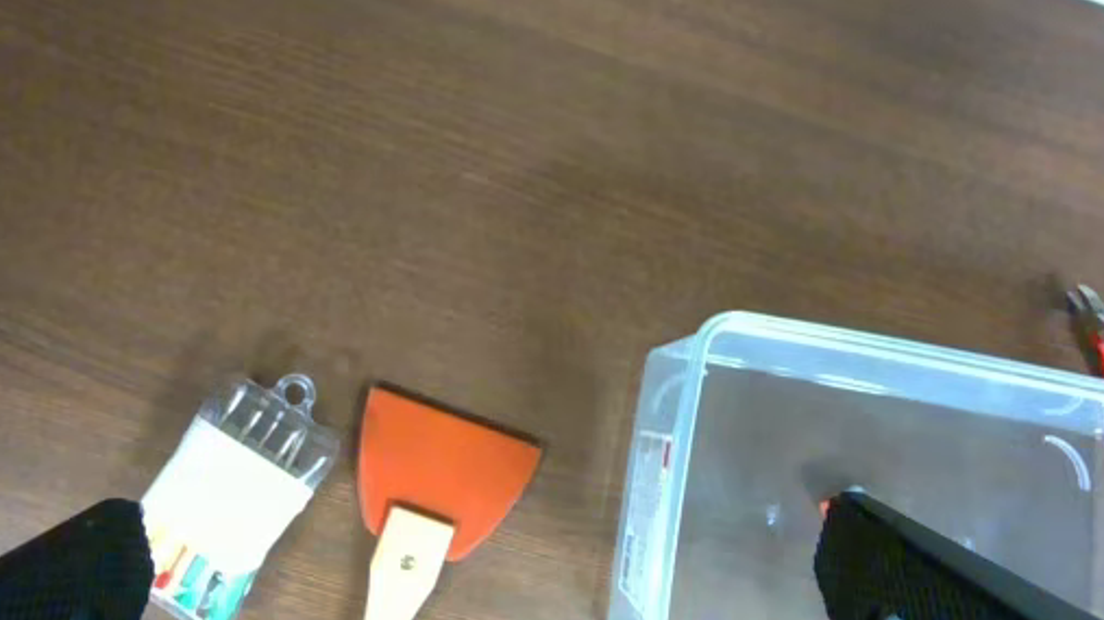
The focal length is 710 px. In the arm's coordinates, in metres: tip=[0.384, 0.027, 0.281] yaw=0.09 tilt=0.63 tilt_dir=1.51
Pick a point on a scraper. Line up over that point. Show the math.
Scraper: pixel (440, 477)
Spot straight below the gripper: (426, 435)
Error right in the image ≈ 0.008 m
Error up in the image ≈ -0.022 m
Image right, in the arm's axes = (cos(yaw), sin(yaw)) = (cos(0.09), sin(0.09)) = (0.996, 0.090)
Image up, in the arm's axes = (-sin(yaw), cos(yaw)) = (-0.090, 0.996)
Move = error right · image right + error up · image up = 0.008 · (0.996, 0.090) + (-0.022) · (-0.090, 0.996) = (0.010, -0.021) m
Goal = tip + move = (0.384, 0.027) + (0.010, -0.021) = (0.394, 0.006) m
Length of the move = √(0.010² + (-0.021)²) = 0.023 m
Lined up before the move (within 0.02 m)? 0.023 ≥ 0.02, so no
